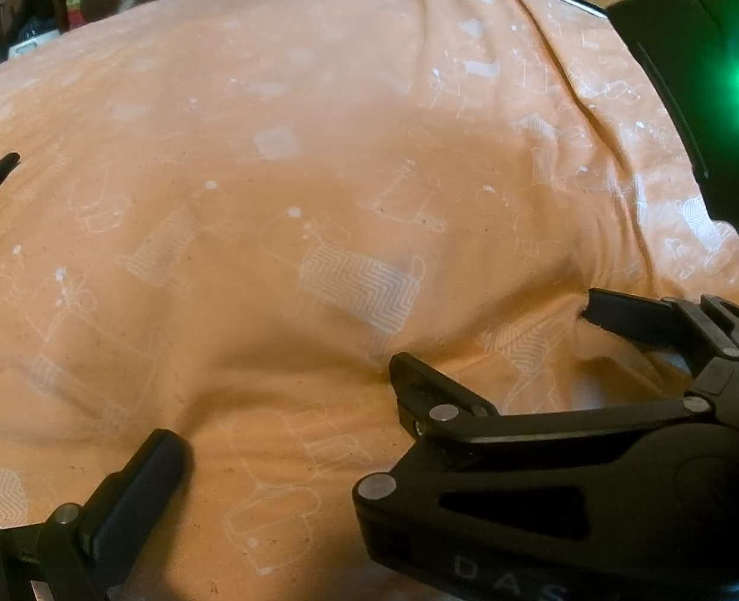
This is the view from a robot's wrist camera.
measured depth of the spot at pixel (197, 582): 3.6 inches
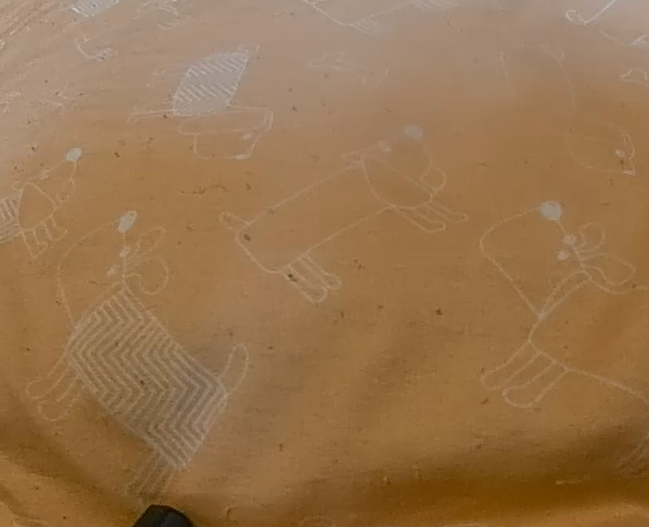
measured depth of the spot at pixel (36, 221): 7.9 inches
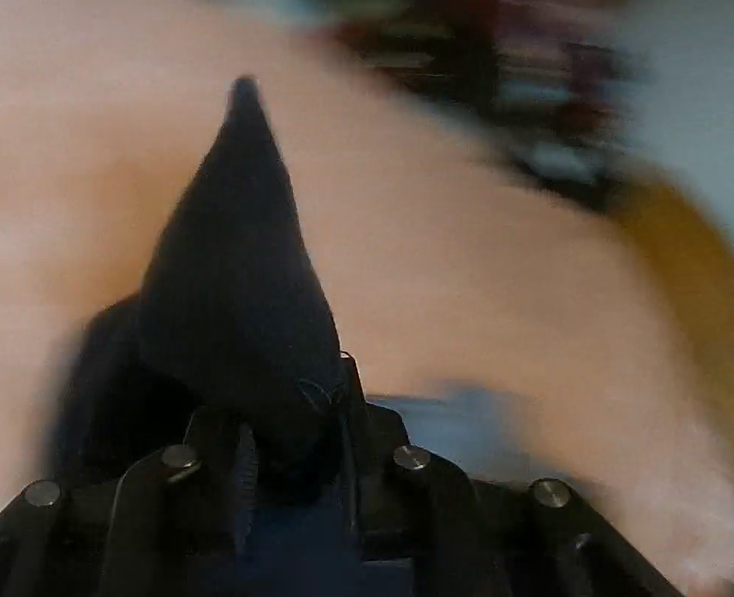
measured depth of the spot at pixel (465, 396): 19.6 inches
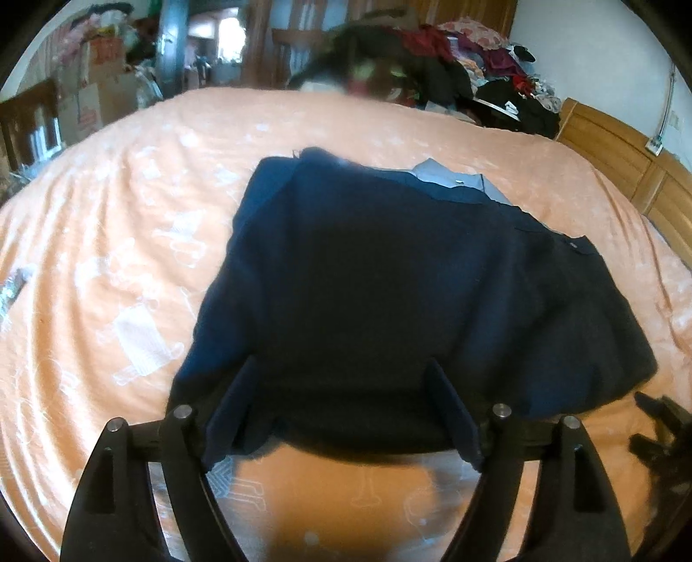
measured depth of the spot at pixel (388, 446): 3.6 inches
